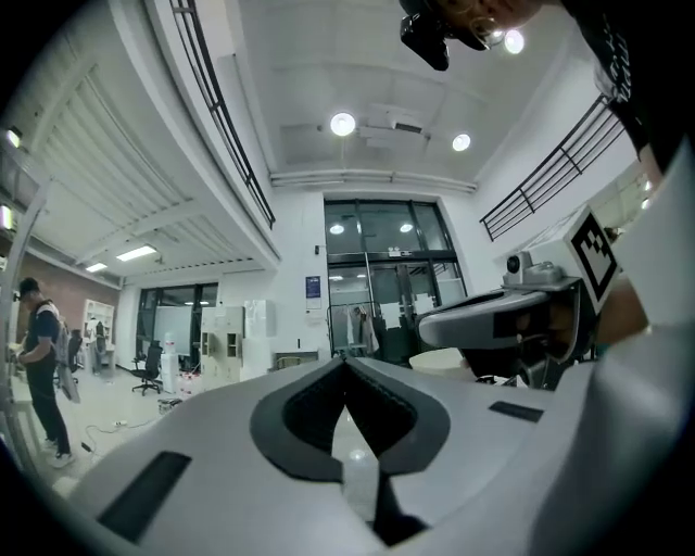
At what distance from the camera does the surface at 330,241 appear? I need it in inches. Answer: 151.1
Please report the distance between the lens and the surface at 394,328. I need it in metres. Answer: 3.311
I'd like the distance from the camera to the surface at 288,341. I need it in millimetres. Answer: 2812
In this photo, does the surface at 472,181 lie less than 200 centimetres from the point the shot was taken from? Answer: No.
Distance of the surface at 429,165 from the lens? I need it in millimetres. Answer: 3940
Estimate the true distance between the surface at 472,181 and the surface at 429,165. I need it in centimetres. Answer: 169.8
